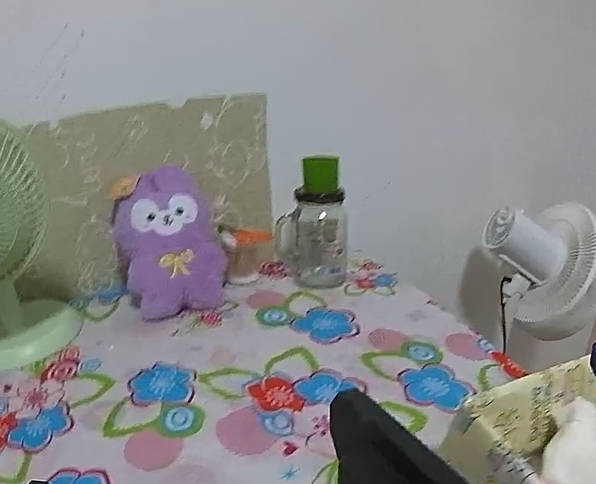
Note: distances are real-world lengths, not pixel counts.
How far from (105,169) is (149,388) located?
1.193 feet

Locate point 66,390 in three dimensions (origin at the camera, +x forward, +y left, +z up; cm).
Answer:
(43.7, 25.5, -15.5)

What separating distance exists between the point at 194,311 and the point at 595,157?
3.719 feet

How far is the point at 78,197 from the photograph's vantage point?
637 mm

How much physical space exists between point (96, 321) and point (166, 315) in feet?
0.349

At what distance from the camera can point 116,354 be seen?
50.6 cm

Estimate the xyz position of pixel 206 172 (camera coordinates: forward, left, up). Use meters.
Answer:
(0.709, 0.141, 0.113)

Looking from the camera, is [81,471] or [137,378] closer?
[81,471]

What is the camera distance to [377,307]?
61.8 cm

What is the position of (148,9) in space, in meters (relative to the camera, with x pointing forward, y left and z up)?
(0.602, 0.204, 0.364)

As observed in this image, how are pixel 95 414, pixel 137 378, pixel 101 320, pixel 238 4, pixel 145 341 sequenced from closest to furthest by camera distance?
pixel 95 414
pixel 137 378
pixel 145 341
pixel 101 320
pixel 238 4

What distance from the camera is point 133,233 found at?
0.597 meters

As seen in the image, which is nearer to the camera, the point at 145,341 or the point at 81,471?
the point at 81,471

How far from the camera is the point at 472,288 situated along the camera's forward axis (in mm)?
1009

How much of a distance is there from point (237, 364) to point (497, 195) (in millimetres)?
742

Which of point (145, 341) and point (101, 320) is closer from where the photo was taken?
point (145, 341)

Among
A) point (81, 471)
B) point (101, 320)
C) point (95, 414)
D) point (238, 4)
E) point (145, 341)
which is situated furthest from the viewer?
point (238, 4)

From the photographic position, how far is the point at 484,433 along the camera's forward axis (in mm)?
247

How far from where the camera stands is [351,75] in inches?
29.78

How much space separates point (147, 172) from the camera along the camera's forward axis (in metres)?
0.672

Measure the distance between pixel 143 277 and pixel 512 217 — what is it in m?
0.645

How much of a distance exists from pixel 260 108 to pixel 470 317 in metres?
0.681

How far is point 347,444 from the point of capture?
0.092 metres
